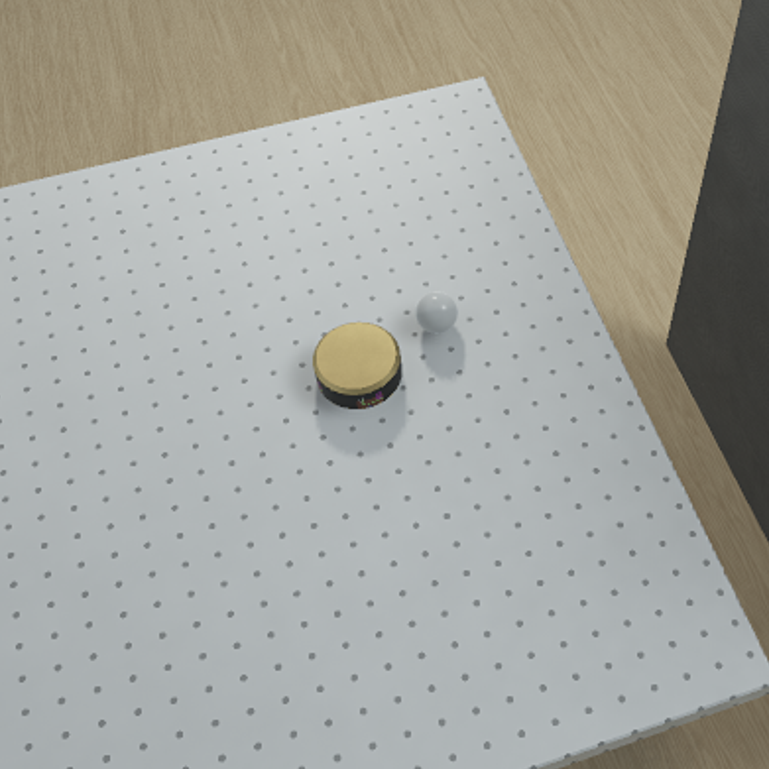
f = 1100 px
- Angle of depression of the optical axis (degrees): 57°
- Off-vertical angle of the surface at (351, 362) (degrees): 90°
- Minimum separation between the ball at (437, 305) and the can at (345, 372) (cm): 3.3 cm
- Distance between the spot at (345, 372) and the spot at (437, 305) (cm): 11.4 cm
